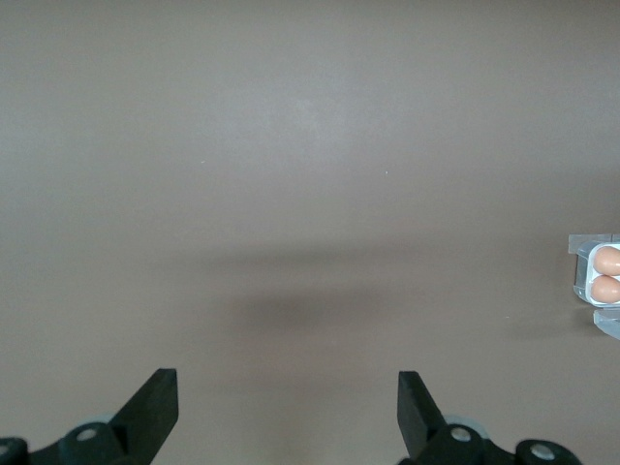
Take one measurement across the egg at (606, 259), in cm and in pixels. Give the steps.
Real size ~ 4.2 cm
Opposite edges: (606, 246), (606, 274)
Size in pixels = 274 - 246 = 28 px
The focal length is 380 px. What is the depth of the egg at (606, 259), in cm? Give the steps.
Distance from the camera = focal length * real size / size in pixels = 380 * 4.2 / 28 = 57.0 cm
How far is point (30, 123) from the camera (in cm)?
54.3
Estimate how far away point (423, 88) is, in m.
0.544
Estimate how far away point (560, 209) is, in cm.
57.7
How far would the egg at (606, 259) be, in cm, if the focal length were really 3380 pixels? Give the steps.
Distance from the camera = focal length * real size / size in pixels = 3380 * 4.2 / 28 = 507.0 cm
